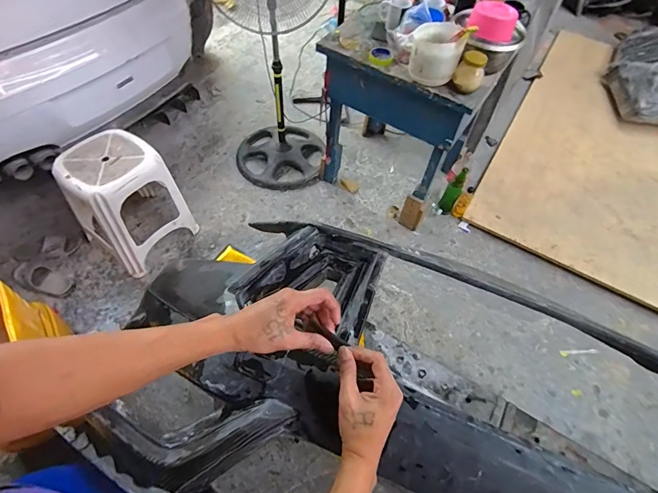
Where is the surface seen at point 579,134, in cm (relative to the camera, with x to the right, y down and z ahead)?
(156.2, -70.0, 239.4)

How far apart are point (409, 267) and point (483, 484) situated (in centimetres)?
128.7

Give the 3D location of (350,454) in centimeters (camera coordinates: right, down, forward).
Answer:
(2.4, 24.0, 44.1)

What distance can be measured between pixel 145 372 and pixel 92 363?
52 millimetres

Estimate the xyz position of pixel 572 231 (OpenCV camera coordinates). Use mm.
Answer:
(1237, -75, 1944)

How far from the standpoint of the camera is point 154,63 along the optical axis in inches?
69.23

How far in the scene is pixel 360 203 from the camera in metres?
1.987

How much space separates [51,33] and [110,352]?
1.532 m

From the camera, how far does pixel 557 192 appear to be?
208.4 centimetres

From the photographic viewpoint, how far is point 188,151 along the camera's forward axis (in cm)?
215.4

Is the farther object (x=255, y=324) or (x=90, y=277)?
(x=90, y=277)

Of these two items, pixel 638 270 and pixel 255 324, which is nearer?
pixel 255 324

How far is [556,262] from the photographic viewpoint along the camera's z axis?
178.2 cm

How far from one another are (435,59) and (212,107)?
5.402ft

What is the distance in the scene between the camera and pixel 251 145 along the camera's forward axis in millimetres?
2099

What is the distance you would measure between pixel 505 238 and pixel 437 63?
3.347 ft

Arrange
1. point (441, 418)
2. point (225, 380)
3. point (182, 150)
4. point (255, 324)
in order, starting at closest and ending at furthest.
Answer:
point (255, 324) < point (441, 418) < point (225, 380) < point (182, 150)

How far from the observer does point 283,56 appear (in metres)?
2.672

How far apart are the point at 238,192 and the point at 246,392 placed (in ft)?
5.066

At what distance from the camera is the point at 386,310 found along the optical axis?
1.640m

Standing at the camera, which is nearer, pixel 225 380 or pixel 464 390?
pixel 225 380

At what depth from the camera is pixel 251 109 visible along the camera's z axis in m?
2.394

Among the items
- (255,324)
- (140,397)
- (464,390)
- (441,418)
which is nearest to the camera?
(255,324)
